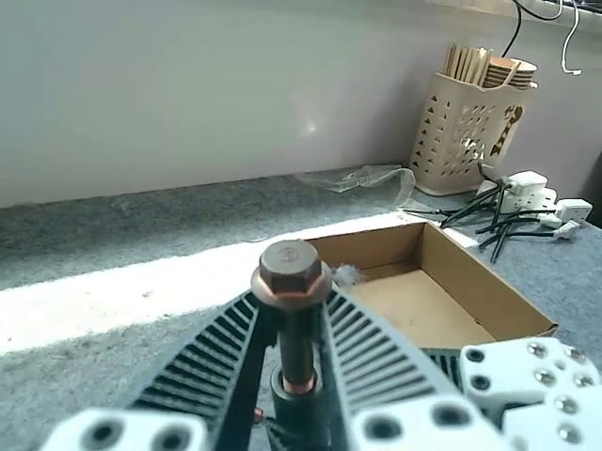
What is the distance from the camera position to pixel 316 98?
54.5 centimetres

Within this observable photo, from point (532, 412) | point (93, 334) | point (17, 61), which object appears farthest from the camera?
point (17, 61)

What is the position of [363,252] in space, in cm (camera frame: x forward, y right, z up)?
(39.7, 5.9, -2.7)

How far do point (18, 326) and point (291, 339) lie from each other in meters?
0.27

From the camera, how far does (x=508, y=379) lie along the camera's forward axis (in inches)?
4.98

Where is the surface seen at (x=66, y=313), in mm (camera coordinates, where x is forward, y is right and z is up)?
(315, -173, -66)

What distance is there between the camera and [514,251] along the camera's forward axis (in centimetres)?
51.4

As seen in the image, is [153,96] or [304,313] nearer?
[304,313]

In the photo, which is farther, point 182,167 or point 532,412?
point 182,167

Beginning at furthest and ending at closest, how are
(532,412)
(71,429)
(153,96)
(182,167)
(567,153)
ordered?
1. (567,153)
2. (182,167)
3. (153,96)
4. (532,412)
5. (71,429)

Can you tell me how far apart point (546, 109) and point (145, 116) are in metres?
0.69

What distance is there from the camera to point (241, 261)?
15.91 inches

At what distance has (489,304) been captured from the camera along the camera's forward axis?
1.207ft

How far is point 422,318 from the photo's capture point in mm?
377

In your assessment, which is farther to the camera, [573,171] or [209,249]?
[573,171]

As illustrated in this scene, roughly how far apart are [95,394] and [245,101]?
0.35 meters

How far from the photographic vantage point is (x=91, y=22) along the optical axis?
384 millimetres

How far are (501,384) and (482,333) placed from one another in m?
0.27

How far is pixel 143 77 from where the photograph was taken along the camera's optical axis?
0.43 m

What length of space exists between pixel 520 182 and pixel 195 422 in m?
0.59

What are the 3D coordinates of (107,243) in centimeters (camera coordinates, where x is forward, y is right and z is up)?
(39.3, -17.8, -1.8)

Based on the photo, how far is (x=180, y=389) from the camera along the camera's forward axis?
0.290 feet

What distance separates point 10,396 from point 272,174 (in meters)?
0.39
